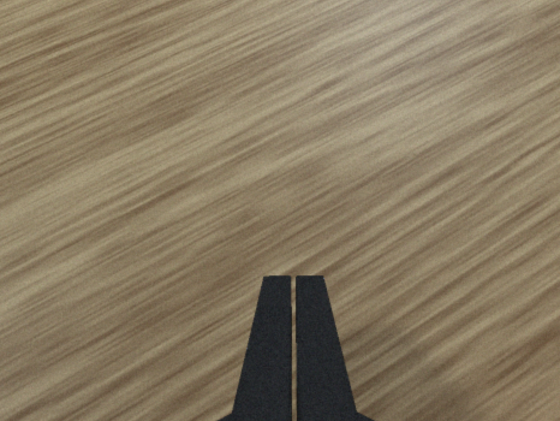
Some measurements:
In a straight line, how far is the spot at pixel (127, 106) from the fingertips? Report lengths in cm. 9.1 centimetres.
